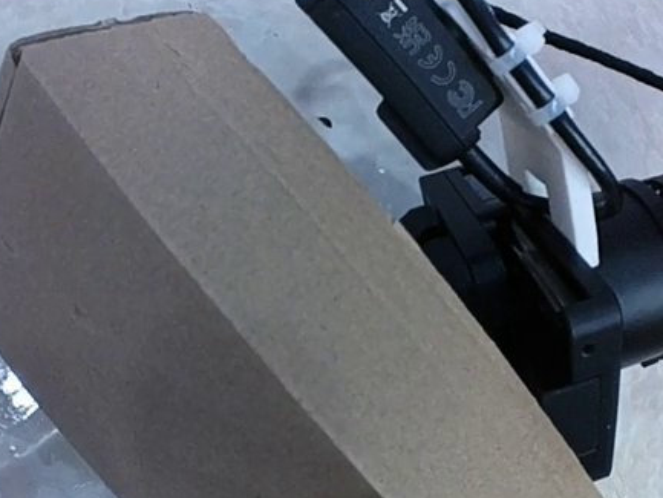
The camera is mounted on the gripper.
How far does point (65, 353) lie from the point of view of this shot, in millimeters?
roughly 104 mm
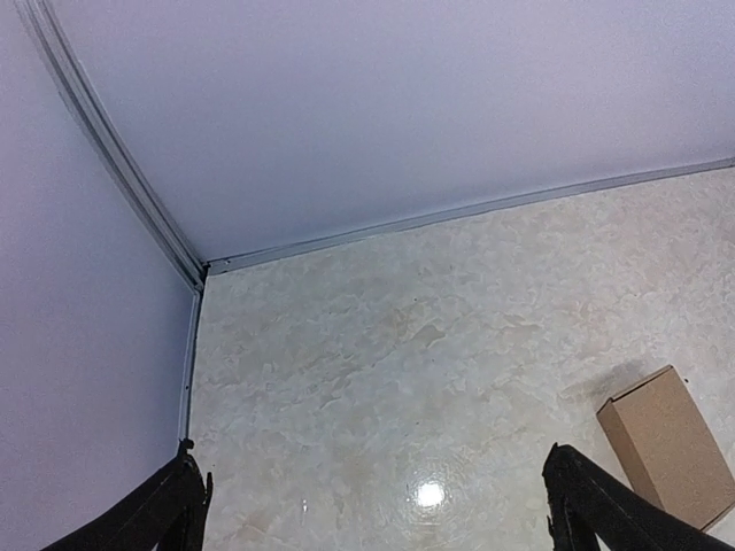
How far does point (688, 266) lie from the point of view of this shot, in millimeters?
roughly 483 mm
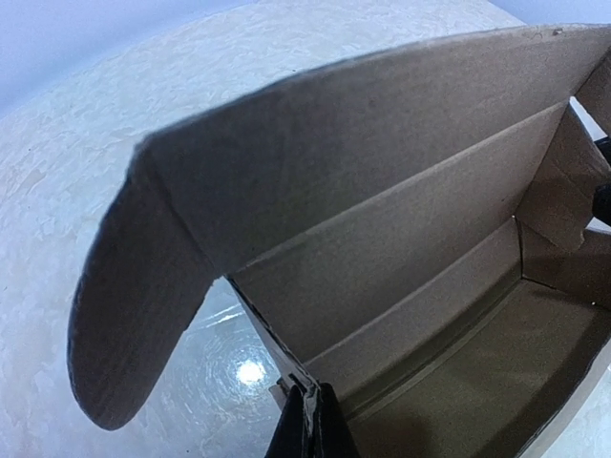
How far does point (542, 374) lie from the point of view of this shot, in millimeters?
roughly 155 mm
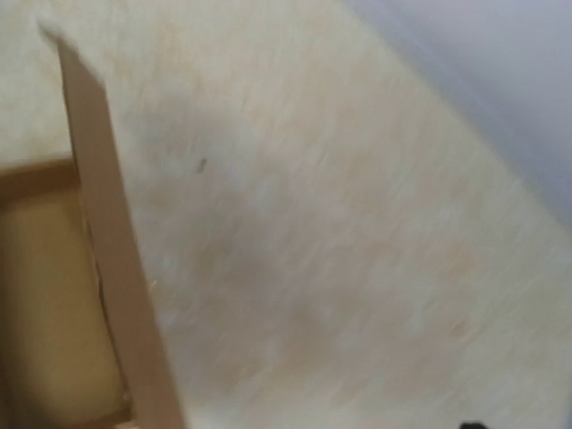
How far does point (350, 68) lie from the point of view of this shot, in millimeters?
roughly 483 mm
